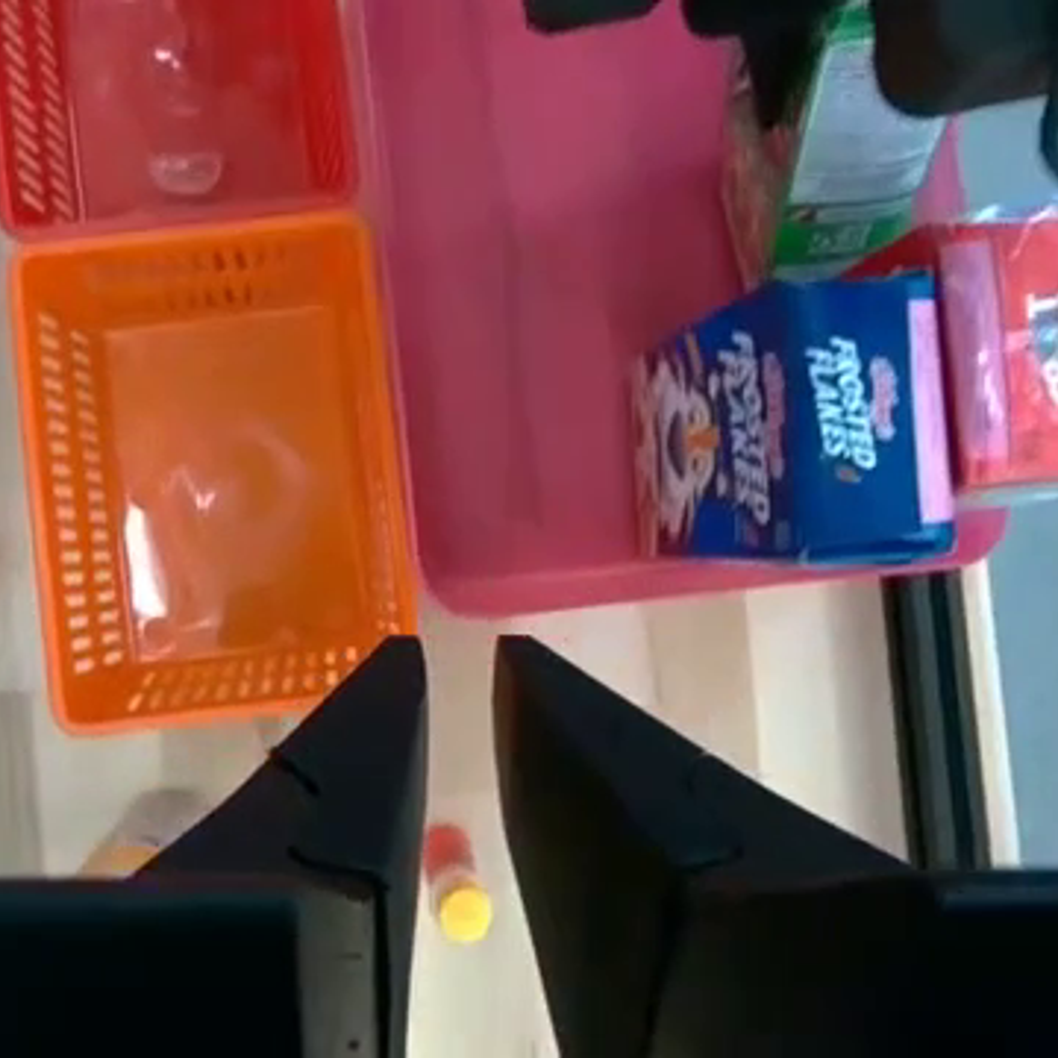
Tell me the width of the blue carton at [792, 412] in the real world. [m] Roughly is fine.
Approximately 0.07 m
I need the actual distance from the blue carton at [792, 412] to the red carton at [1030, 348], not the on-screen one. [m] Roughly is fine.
Approximately 0.06 m
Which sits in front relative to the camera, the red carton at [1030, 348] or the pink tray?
The red carton
